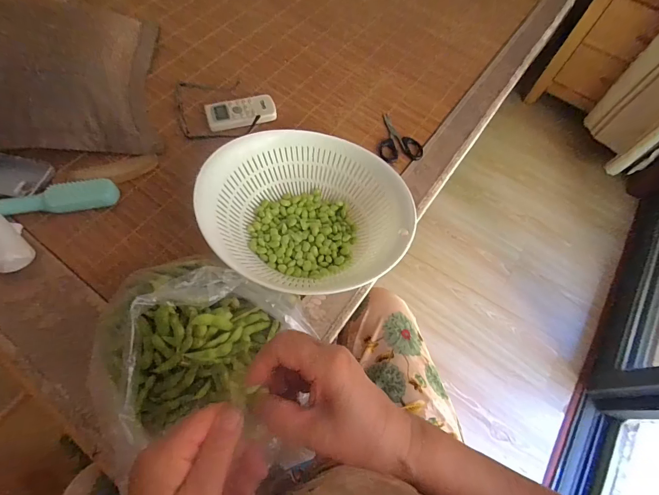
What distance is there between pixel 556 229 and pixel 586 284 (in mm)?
227

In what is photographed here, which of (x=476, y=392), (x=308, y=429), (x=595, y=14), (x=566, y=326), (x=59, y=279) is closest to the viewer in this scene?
(x=308, y=429)

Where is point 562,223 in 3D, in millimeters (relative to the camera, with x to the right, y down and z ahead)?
(811, -85, 1204)

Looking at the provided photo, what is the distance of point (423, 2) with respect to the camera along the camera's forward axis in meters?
0.87

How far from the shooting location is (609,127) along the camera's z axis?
3.970 ft

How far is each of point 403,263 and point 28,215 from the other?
865 mm

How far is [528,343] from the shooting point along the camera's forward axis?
1.00 m

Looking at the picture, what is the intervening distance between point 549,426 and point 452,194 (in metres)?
0.72

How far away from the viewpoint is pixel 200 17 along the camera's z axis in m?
0.79

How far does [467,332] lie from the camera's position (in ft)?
3.28

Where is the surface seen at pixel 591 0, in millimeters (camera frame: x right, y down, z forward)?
(856, -806, 1130)

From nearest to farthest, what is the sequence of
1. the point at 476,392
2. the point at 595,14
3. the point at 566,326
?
the point at 476,392
the point at 566,326
the point at 595,14

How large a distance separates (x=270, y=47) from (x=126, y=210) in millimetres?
470

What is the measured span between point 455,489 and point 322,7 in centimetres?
97.1

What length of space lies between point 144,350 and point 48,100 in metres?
0.46

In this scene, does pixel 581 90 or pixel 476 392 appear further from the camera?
pixel 581 90

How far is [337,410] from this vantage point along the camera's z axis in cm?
24.1

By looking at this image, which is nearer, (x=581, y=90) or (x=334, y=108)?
(x=334, y=108)

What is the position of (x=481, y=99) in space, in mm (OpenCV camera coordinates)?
(304, -296, 693)

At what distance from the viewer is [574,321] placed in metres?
1.03

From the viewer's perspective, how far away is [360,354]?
0.53 m

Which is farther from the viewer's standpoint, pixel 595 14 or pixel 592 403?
pixel 595 14

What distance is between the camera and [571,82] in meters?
1.23
